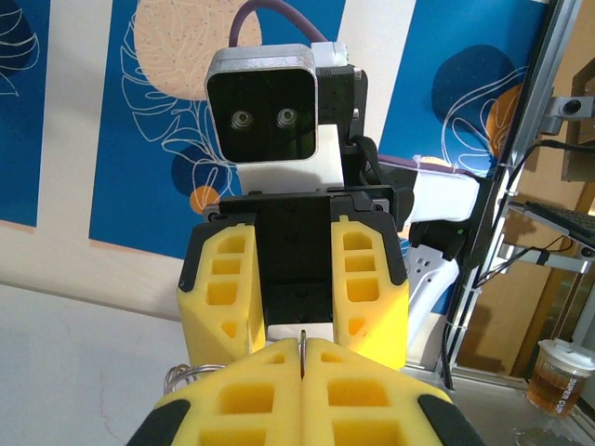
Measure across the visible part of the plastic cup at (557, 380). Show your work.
True size ≈ 14.4 cm
Opposite edges: (547, 413), (570, 344)
Size in the image = √((570 - 547)² + (413 - 344)²) = 73 px
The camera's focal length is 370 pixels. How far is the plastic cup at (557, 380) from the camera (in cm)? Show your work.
Depth = focal length × true size / size in the image = 370 × 14.4 / 73 = 73.0 cm
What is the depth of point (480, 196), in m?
0.448
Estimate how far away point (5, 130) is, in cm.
71.8
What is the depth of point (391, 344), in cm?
11.6
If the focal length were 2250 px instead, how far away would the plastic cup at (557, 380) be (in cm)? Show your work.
Depth = focal length × true size / size in the image = 2250 × 14.4 / 73 = 443.8 cm
